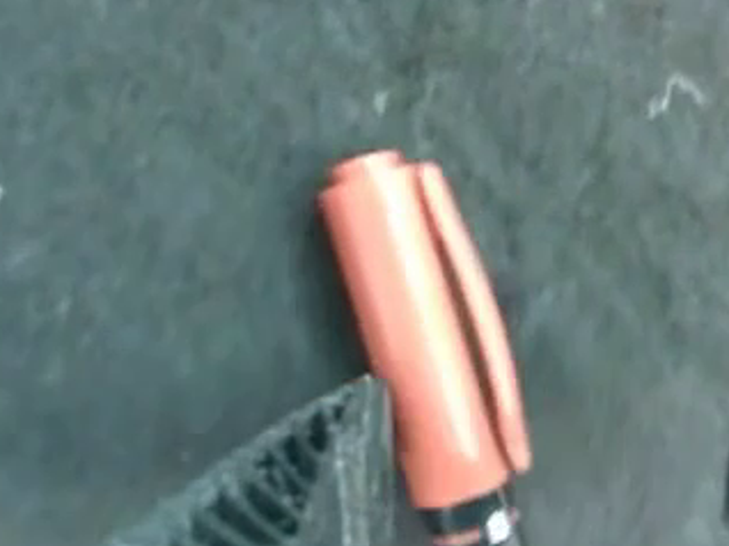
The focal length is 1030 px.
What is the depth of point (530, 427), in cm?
14.1
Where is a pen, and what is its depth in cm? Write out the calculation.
Location: (425, 306)
Edges: (412, 498), (528, 462)
Size in the image = sqrt((528 - 412)^2 + (498 - 462)^2) = 121 px
Physical size: about 1.5 cm
Depth = focal length * physical size / size in the image = 1030 * 1.5 / 121 = 12.8 cm
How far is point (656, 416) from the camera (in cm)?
14.6
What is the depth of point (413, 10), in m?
0.139
